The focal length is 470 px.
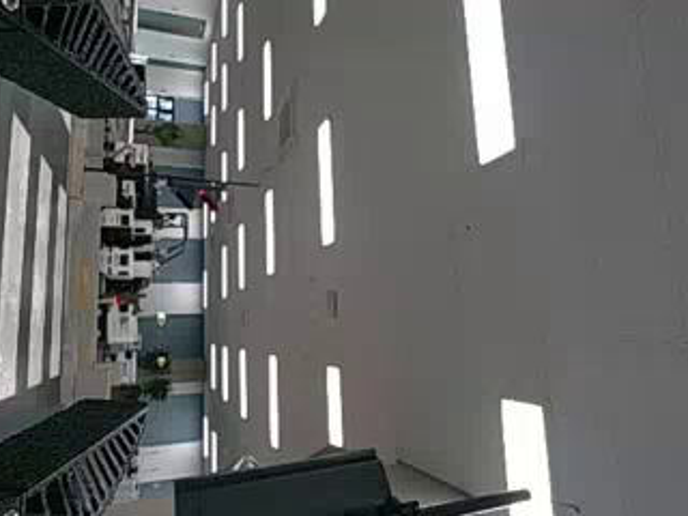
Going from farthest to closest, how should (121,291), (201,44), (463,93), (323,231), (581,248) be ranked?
(201,44), (121,291), (323,231), (463,93), (581,248)

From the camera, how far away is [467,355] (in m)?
2.561

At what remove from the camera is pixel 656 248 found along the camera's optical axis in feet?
5.213

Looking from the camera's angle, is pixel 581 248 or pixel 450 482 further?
pixel 450 482

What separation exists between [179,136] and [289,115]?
8.387 metres

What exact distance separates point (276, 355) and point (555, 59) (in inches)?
206.42

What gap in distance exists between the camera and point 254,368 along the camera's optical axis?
24.968ft

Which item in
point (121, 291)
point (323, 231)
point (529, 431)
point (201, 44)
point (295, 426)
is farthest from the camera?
point (201, 44)

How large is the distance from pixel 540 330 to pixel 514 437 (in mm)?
543

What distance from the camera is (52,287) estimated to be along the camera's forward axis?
5.040 metres

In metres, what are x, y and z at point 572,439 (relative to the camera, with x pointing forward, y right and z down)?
(1.900, 0.915, 0.729)

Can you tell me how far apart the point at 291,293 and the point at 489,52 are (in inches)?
155.29

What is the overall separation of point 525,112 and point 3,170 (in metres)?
3.599

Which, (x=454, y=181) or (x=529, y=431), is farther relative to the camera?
(x=454, y=181)

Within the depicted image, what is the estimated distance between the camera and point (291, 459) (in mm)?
5611

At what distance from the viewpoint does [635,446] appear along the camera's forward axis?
1.655 metres

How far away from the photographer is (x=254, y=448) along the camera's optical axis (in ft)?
24.279

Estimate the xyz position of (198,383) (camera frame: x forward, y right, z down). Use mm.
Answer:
(13660, -4310, 3725)

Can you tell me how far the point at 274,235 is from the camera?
21.670ft

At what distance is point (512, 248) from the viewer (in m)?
2.248

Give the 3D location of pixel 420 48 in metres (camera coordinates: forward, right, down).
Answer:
(3.063, 0.496, -1.376)

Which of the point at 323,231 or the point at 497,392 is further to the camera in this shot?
the point at 323,231

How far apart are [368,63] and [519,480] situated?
3.143 m
